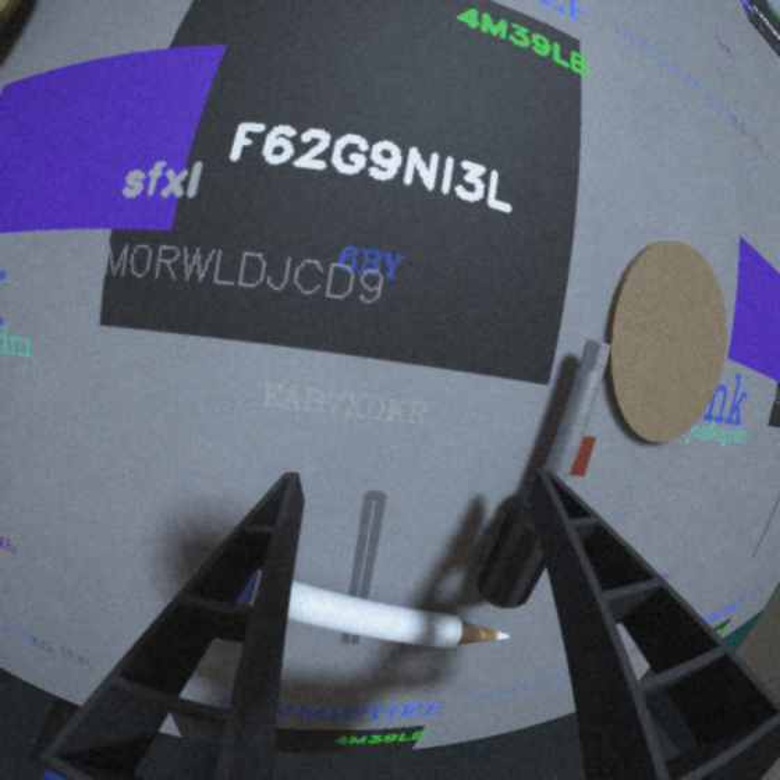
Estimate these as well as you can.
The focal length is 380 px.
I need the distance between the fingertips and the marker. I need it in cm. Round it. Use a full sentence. Right now, the marker is 6 cm from the gripper tips.
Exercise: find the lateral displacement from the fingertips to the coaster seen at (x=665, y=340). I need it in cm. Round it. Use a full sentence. The left/right gap between the gripper fingers and the coaster measures 10 cm to the right.
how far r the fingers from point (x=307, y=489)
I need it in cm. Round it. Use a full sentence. Point (x=307, y=489) is located 4 cm from the end effector's fingertips.
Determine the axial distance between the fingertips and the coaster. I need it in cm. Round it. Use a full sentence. Counting only the direction the gripper points, the coaster is ahead of the jaw tips by 4 cm.
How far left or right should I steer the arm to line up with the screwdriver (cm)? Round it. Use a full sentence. Seen from the wrist camera, the screwdriver is offset from the fingertips by 3 cm to the right.
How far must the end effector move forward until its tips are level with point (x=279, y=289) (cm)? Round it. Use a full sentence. The gripper's remaining advance to be level with point (x=279, y=289) is 3 cm.
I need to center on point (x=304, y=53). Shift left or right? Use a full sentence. Compared with the jaws, point (x=304, y=53) is off to the left.
